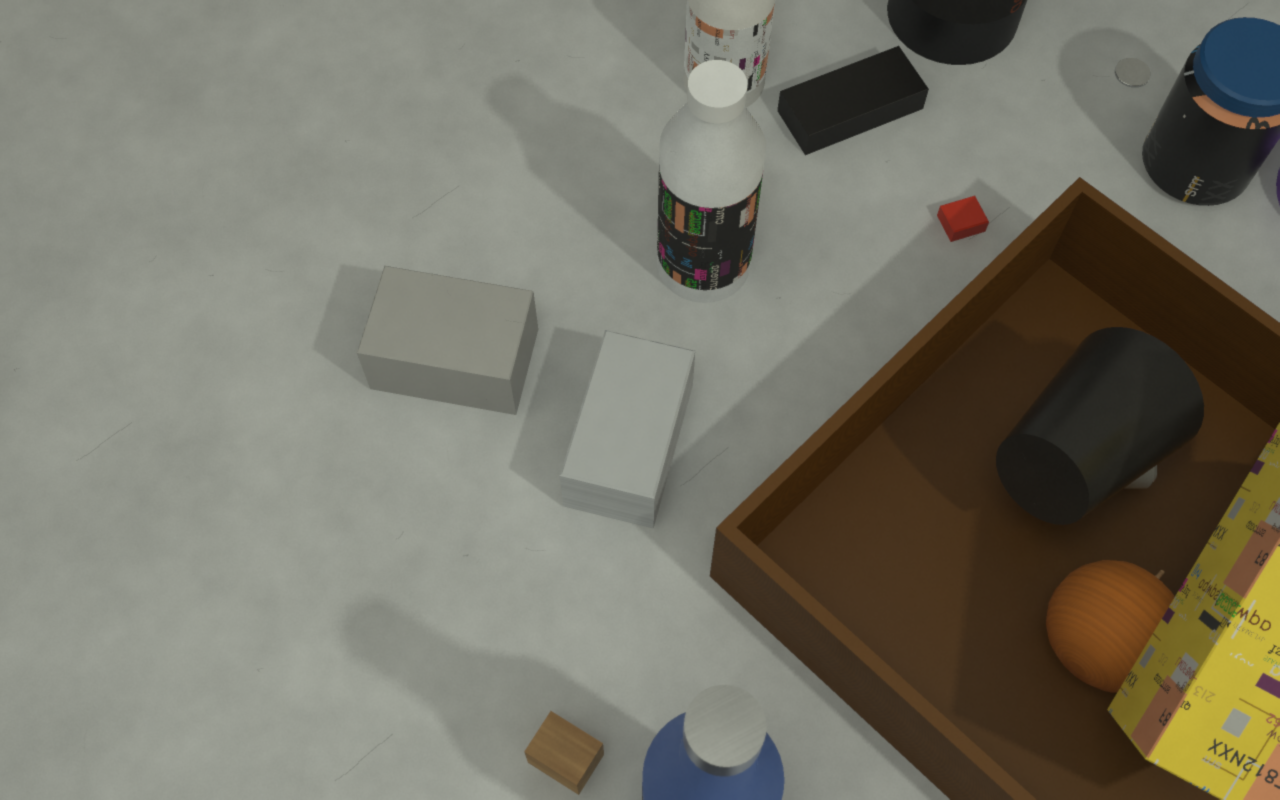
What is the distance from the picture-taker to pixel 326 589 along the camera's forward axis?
0.786 meters

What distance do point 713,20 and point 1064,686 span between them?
0.429 m

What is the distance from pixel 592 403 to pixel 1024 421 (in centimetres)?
22.8

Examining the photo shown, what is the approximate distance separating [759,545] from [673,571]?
50mm

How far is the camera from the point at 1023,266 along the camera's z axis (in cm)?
83.0

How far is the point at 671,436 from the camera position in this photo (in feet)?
2.550

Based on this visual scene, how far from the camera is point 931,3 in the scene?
2.968 feet

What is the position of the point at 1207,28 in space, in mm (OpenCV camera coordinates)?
(379, -248, 959)

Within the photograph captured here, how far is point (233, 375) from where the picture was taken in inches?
33.23

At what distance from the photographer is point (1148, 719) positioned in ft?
2.131

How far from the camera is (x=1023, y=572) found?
788mm

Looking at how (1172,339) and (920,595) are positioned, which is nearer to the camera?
(920,595)

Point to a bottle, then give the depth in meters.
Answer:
[714,752], 0.518 meters

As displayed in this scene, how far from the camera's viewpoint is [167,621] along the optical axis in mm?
778

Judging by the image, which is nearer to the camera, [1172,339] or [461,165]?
[1172,339]

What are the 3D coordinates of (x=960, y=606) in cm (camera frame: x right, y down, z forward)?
(17.4, 11.2, 77.9)

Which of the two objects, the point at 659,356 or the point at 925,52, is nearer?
the point at 659,356

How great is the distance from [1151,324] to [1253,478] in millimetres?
190

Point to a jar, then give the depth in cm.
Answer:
(1219, 115), 82.2 cm
